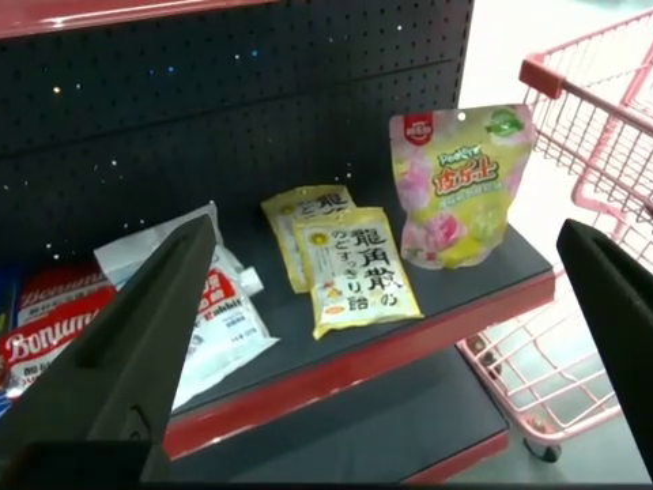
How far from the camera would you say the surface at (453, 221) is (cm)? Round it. approx. 55 cm
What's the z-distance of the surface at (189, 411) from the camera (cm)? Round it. approx. 47 cm
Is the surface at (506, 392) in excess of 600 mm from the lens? yes
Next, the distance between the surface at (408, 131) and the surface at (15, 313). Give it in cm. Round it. approx. 52 cm
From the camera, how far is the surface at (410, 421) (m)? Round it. approx. 0.85 m
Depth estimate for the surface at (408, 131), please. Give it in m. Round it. approx. 0.51 m
